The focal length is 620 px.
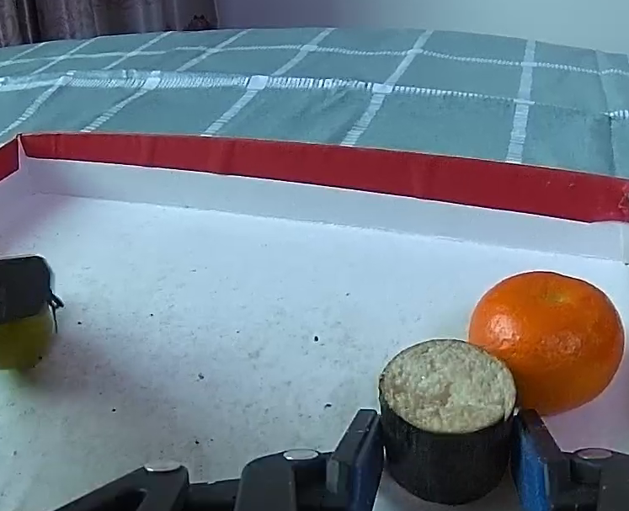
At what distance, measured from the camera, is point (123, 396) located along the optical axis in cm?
19.7

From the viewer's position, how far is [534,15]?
93.8cm

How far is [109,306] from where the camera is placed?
235 millimetres

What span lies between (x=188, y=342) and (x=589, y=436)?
0.135 meters

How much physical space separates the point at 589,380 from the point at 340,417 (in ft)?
0.238

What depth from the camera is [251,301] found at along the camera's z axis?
230 mm

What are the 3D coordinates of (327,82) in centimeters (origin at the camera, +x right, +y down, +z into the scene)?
(0.7, -11.5, 41.3)

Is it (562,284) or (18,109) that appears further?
(18,109)

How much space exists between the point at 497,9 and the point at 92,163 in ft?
2.829

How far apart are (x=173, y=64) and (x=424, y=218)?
1.111 feet

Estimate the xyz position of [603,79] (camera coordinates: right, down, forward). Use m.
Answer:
(0.208, -0.133, 0.418)

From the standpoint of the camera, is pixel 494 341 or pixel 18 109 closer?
pixel 494 341

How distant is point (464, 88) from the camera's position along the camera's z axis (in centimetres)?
40.7

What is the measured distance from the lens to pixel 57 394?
0.199 metres

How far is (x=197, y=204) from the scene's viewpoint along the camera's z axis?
28.6 centimetres

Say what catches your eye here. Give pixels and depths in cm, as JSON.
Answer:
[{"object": "orange mandarin", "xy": [546, 340], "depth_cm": 15.8}]

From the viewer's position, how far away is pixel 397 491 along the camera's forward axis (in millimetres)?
152
